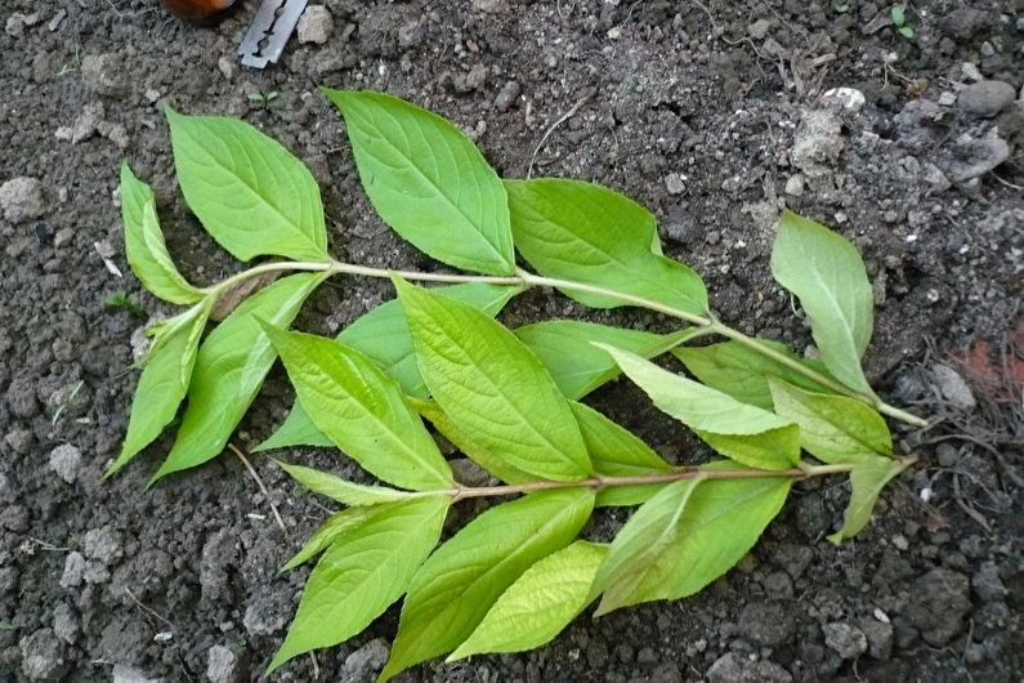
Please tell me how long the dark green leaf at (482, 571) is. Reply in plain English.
The length of the dark green leaf at (482, 571) is about 13.4 cm.

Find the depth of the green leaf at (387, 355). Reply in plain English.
The distance from the camera to the green leaf at (387, 355) comes out to 66.6 cm.

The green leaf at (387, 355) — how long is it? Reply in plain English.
From one end to the other, the green leaf at (387, 355) is roughly 15.2 cm.

